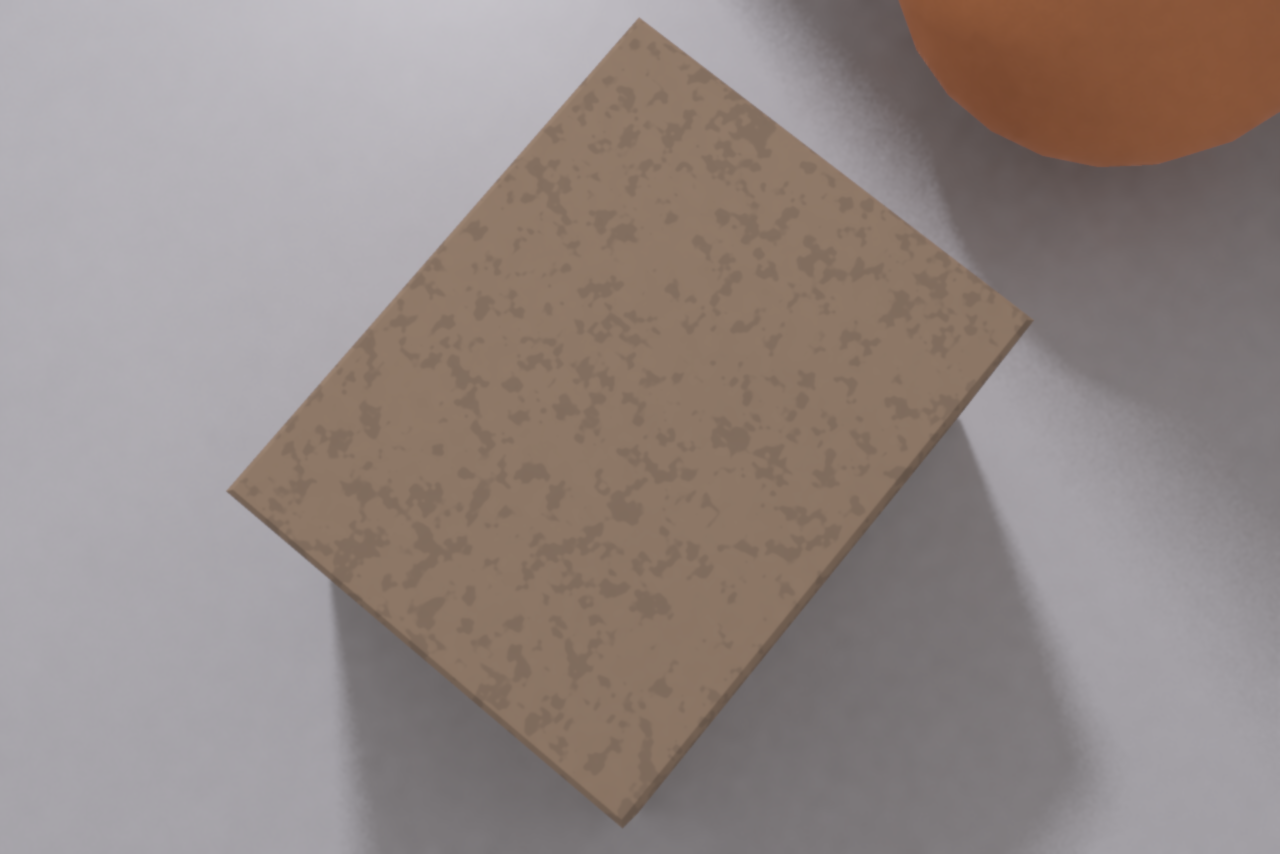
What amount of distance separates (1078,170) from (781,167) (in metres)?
0.090

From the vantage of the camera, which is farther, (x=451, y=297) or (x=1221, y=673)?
(x=1221, y=673)

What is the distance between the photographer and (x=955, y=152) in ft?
1.025

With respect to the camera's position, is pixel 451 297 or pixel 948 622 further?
pixel 948 622

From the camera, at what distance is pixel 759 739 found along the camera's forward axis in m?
0.295

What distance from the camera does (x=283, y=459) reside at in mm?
236

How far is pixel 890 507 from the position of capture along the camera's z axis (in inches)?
11.86

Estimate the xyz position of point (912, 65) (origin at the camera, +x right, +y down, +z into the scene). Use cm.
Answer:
(4.8, -6.4, 31.6)

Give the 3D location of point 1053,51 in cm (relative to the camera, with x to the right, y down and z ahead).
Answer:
(6.0, -5.5, 26.0)

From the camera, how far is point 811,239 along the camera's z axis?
0.240 m

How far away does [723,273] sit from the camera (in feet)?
0.786

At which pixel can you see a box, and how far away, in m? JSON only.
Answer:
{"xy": [630, 417], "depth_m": 0.236}

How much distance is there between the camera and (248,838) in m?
0.294

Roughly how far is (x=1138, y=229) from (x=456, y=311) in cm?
13.2

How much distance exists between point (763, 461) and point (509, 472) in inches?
1.31

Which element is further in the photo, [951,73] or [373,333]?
[951,73]

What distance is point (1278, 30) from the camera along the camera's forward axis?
256mm

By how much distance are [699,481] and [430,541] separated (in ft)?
0.118
